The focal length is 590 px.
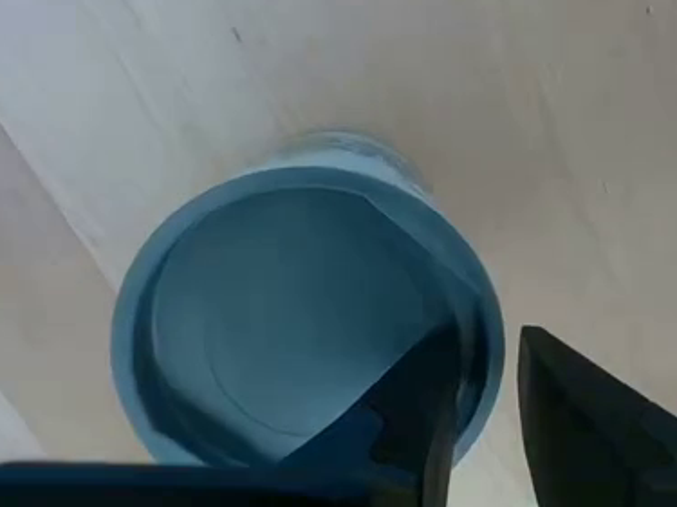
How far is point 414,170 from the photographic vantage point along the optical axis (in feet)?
0.554

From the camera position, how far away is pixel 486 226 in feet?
0.570

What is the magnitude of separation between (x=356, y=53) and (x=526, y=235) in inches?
2.89

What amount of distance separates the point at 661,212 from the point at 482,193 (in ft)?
0.190

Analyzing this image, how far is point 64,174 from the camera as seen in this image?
0.175m

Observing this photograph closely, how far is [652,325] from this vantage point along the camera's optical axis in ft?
0.592

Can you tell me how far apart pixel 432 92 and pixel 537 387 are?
0.338 ft

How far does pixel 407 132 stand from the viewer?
0.549 ft

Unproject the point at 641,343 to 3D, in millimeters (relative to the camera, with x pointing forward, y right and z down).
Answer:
(182, 101, 30)

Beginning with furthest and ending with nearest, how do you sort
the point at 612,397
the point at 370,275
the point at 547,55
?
the point at 547,55, the point at 370,275, the point at 612,397

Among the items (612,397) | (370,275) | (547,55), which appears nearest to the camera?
(612,397)

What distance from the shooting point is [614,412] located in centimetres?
6.7

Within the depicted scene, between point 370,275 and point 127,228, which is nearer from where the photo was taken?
point 370,275

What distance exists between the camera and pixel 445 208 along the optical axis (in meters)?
0.173

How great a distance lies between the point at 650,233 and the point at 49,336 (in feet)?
0.613

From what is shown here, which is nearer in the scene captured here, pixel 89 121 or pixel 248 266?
pixel 248 266

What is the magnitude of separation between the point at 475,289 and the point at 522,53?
0.295 feet

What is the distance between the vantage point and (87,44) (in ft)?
0.541

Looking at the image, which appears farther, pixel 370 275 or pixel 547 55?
pixel 547 55

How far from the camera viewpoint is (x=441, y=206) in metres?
0.173

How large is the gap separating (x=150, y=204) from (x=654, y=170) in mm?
150

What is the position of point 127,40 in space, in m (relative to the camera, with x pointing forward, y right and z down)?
(0.164, -0.055, -0.057)

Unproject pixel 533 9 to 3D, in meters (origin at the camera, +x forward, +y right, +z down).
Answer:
(0.156, 0.055, -0.068)
